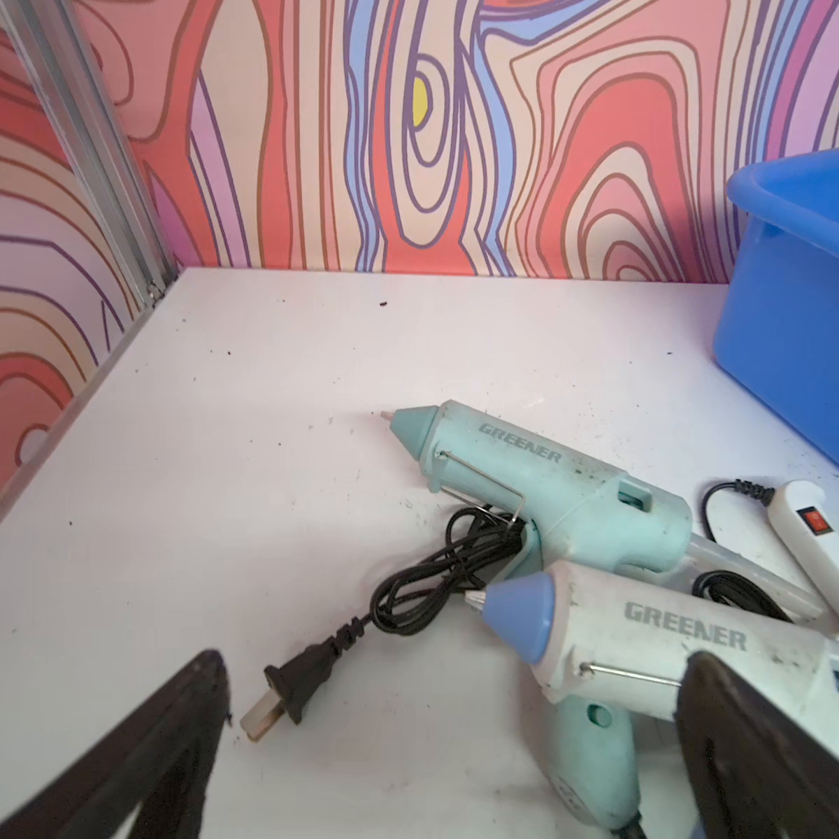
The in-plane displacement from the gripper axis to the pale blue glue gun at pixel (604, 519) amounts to 3.0 in right and 2.4 in down.
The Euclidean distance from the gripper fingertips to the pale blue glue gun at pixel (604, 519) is 6.1 in.
